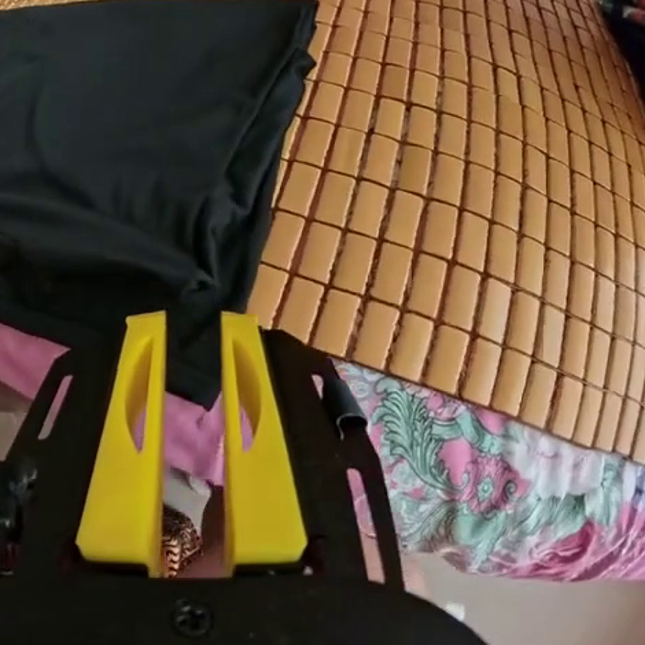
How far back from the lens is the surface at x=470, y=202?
Approximately 302 millimetres
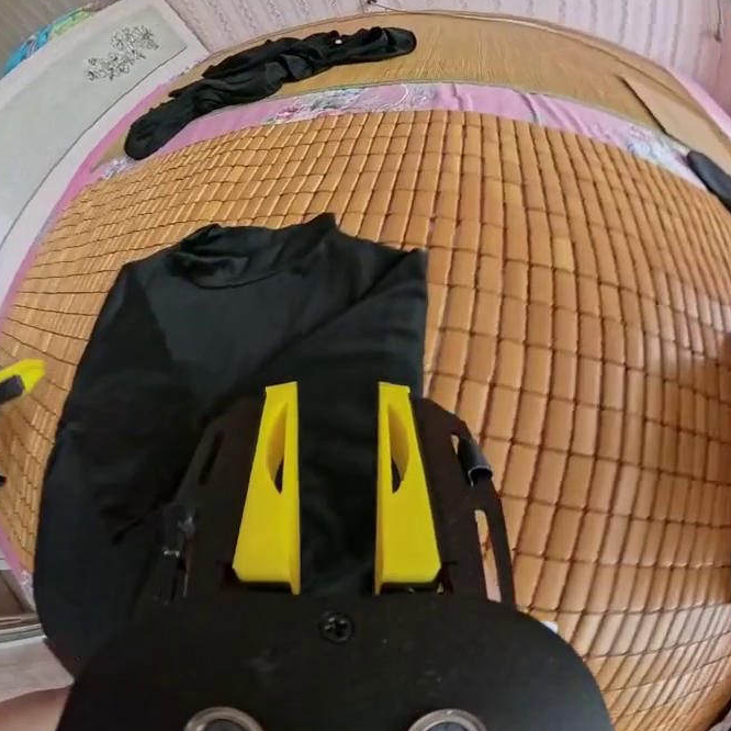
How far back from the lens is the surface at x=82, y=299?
Approximately 396 millimetres
